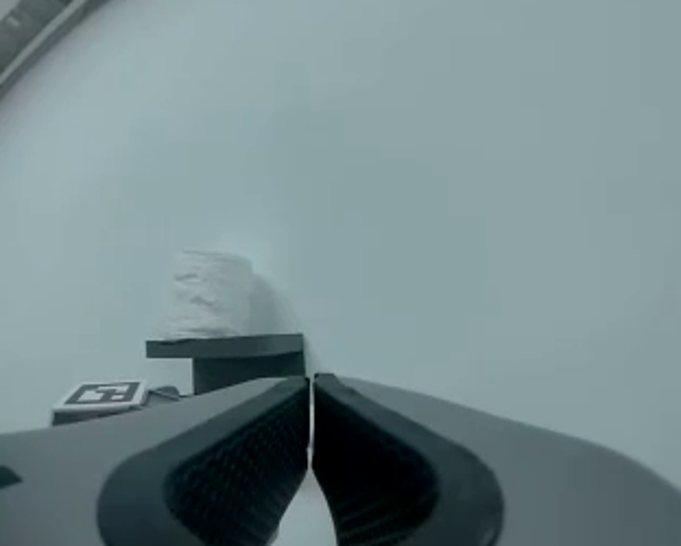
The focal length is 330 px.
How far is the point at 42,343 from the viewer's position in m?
0.559

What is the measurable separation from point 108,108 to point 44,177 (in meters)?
0.294

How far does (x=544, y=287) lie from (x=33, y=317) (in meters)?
0.950

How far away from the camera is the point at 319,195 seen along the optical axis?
420 millimetres

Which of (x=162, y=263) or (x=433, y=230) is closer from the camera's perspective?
(x=433, y=230)

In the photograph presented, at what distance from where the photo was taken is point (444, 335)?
13.81 inches

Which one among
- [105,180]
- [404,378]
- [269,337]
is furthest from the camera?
[105,180]

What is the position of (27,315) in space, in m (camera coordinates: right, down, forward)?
(-0.731, 0.135, 0.599)

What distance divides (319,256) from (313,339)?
100 millimetres

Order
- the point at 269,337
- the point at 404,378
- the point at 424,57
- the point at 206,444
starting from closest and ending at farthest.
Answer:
1. the point at 206,444
2. the point at 269,337
3. the point at 404,378
4. the point at 424,57

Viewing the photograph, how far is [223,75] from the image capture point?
0.524 m

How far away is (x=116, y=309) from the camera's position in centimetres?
50.0

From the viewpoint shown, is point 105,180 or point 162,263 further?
point 105,180

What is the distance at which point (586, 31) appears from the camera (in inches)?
13.28

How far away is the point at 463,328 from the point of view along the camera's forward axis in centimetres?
34.6

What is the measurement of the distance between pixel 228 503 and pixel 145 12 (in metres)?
1.210

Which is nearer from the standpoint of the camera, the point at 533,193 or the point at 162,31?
the point at 533,193

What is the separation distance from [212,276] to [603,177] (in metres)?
0.455

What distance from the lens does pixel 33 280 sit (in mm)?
611

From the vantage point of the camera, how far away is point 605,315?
0.993 feet

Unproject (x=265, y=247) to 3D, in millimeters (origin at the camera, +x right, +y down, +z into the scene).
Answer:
(-100, -32, 431)

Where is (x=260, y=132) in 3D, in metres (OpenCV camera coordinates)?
(-0.123, -0.217, 0.469)

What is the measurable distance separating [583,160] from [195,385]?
0.562 m
